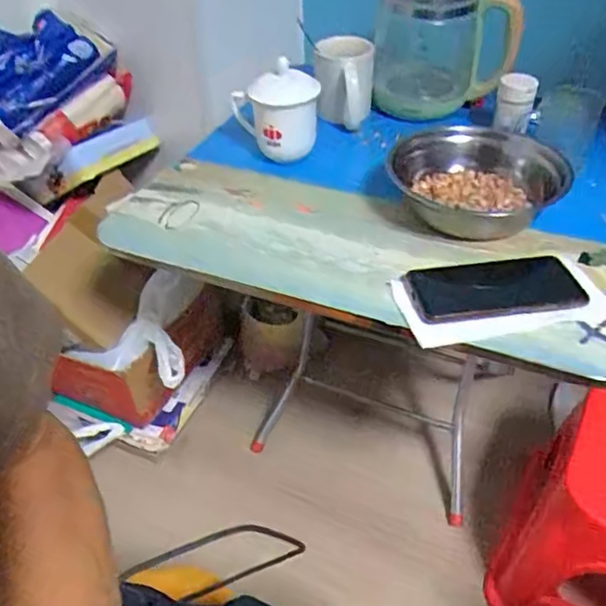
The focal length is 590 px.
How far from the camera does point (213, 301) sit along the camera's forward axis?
109.6cm

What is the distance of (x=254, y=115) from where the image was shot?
2.481ft

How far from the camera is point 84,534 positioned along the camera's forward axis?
0.340 m

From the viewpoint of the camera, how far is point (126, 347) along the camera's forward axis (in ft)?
2.971

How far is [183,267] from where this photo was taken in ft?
2.111

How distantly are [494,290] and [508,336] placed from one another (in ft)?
0.204

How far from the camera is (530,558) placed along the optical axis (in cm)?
82.4

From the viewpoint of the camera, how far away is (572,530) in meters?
0.795

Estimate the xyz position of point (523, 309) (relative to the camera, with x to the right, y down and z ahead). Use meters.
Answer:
(0.212, 0.006, 0.570)

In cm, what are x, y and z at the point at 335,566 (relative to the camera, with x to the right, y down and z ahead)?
(5.0, 40.9, 92.1)

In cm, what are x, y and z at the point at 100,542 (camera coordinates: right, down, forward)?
(-11.7, 13.8, 34.3)

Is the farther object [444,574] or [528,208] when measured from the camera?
[444,574]

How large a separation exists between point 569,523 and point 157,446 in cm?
64.6

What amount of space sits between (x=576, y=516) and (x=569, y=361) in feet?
1.279

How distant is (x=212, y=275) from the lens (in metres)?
0.632

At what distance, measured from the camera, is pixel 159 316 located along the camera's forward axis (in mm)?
952

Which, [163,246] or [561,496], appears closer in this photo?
[163,246]

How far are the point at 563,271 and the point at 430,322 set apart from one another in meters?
0.157

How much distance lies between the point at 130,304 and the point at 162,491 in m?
0.324

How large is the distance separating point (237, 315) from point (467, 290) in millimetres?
572

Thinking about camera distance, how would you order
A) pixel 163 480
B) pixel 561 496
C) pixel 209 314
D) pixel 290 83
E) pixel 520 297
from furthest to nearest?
pixel 209 314 > pixel 163 480 > pixel 561 496 > pixel 290 83 > pixel 520 297

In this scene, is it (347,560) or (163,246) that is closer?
(163,246)

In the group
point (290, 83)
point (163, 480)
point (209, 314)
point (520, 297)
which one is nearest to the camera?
point (520, 297)
